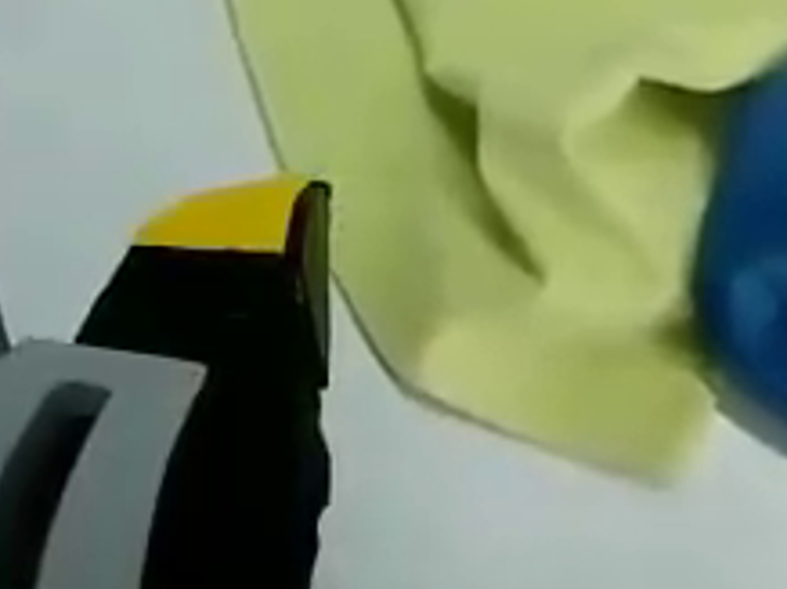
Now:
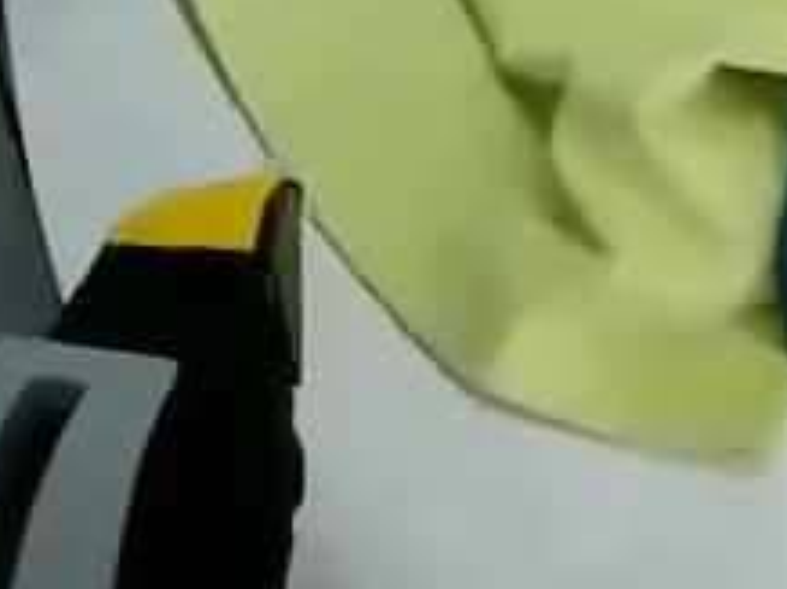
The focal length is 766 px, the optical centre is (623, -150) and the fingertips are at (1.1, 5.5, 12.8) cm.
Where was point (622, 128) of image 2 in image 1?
[546, 144]
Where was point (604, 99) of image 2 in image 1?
[525, 117]
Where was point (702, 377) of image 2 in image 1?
[618, 395]
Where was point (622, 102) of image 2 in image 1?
[546, 119]
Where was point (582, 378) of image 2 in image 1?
[504, 392]
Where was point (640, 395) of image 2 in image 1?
[562, 407]
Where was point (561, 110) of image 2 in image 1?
[482, 127]
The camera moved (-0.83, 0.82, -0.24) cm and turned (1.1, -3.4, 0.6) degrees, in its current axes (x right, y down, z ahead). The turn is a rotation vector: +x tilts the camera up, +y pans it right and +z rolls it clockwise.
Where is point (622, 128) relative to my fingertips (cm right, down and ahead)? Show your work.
In image 1: (546, 144)
Lens distortion: too large to triangulate
Depth by eye ≈ 20.8 cm
Right of the camera ≈ 0.0 cm
Down from the camera ≈ 7.9 cm
From the fingertips = (right, down, depth) − fingertips = (0.0, 7.9, 20.8) − (1.1, 5.5, 12.8) = (-1.1, 2.4, 8.0) cm
Between the fingers? no
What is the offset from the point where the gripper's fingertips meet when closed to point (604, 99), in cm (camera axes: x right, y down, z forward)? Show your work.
In image 1: (525, 117)
Lens distortion: too large to triangulate
Depth by eye ≈ 21.6 cm
Right of the camera ≈ -0.5 cm
Down from the camera ≈ 7.3 cm
From the fingertips = (right, down, depth) − fingertips = (-0.5, 7.3, 21.6) − (1.1, 5.5, 12.8) = (-1.6, 1.8, 8.8) cm
Between the fingers? no
